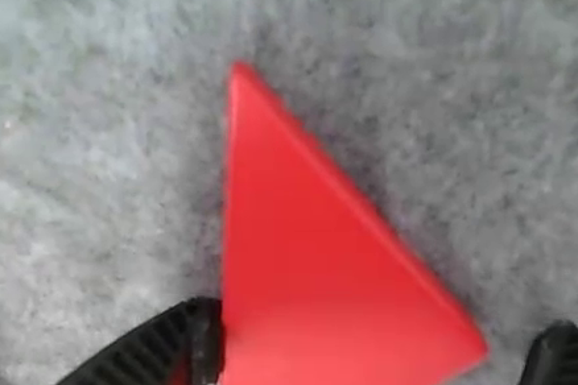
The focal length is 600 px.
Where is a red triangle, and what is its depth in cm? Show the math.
Location: (345, 328)
Opposite edges: (224, 287), (448, 294)
Apparent size = √((448 - 224)² + (294 - 287)²) = 224 px
Physical size ≈ 3.9 cm
Distance = focal length · physical size / apparent size = 600 · 3.9 / 224 = 10.4 cm
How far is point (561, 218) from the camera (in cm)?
10.6
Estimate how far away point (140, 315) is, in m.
0.120
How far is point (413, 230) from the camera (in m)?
0.109
